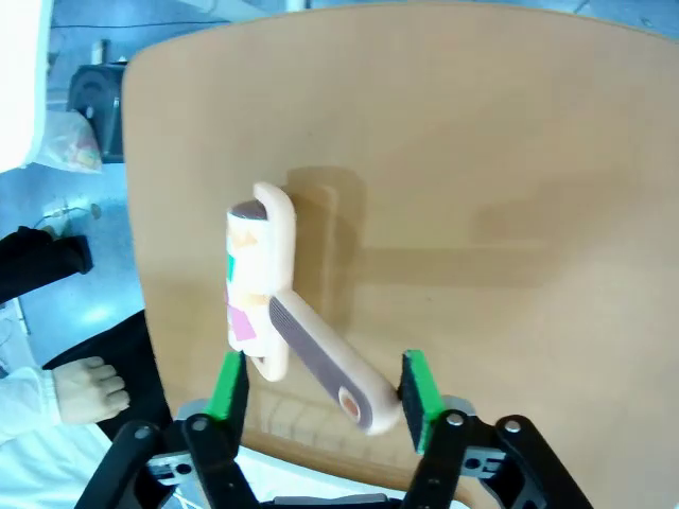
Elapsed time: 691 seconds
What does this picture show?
A robot gripper with green-padded fingers is positioned at a pale lint roller on a light brown table, with a seated person partly visible at the left.
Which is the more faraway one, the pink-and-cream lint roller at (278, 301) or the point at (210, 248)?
Farther: the point at (210, 248)
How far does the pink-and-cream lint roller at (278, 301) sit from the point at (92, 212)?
Around 166.4 centimetres, point to point.
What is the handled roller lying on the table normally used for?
It is normally used for picking up lint, hair and dust from clothes or fabric.
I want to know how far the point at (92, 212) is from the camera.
It's 147.3 centimetres away.
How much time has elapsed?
The elapsed time is 691 seconds.
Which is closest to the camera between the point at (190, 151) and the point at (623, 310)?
It's the point at (623, 310).
